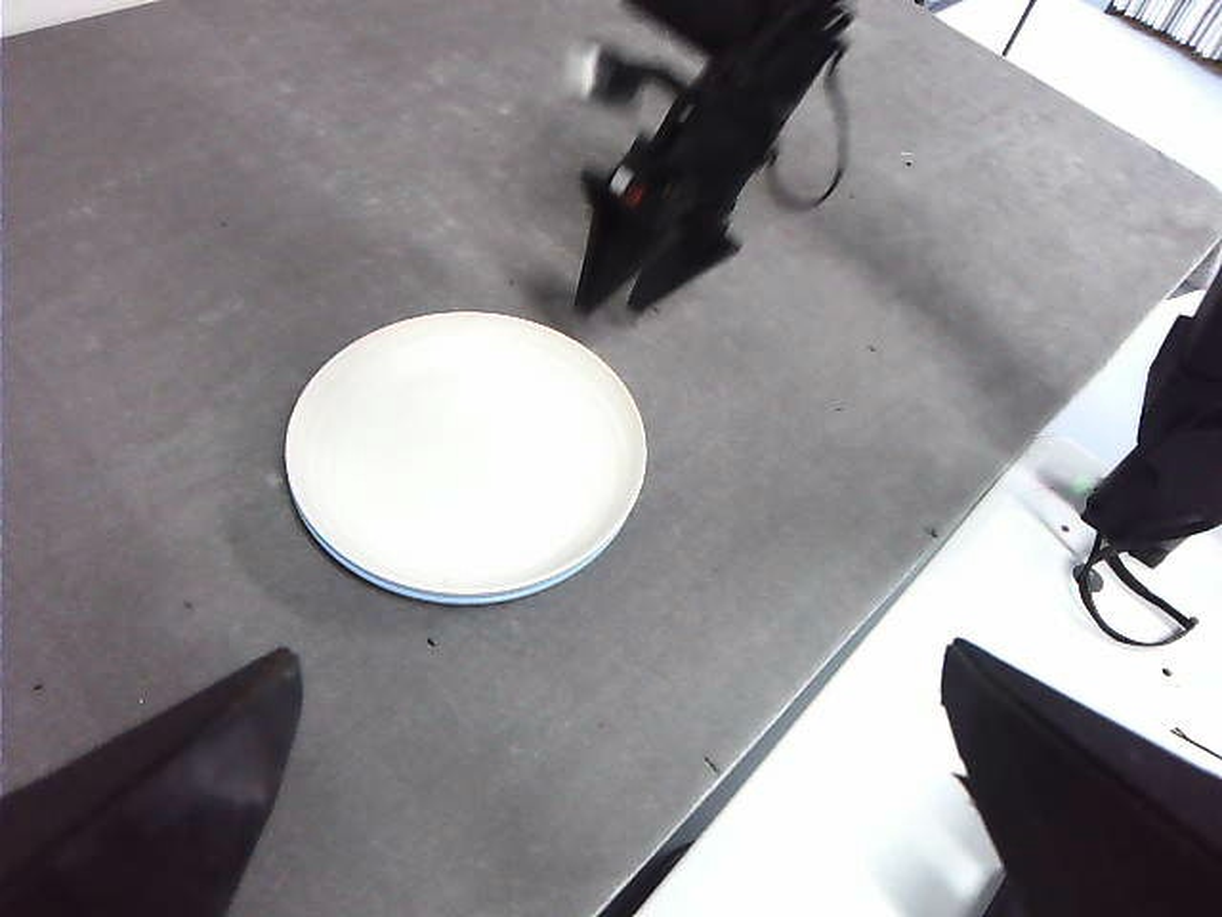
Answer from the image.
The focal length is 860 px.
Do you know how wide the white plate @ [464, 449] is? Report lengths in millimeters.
About 207 mm, judging by the image.
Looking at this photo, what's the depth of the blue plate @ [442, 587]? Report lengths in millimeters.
I'd say 464 mm.
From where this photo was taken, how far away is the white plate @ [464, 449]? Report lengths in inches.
That's 20.4 in.
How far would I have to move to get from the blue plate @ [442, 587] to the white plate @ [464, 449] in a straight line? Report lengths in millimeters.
91 mm or so.
